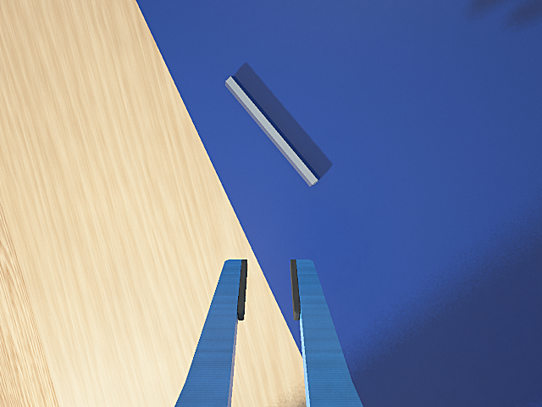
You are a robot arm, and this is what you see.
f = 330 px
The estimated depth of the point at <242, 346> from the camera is 21.8 cm.
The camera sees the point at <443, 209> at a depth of 18.9 cm.
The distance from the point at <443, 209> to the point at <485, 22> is 10.4 cm.
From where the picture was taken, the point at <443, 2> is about 18.2 cm away.
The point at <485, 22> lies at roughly 17.9 cm from the camera.
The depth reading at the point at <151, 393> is 23.3 cm.
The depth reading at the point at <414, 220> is 19.2 cm.
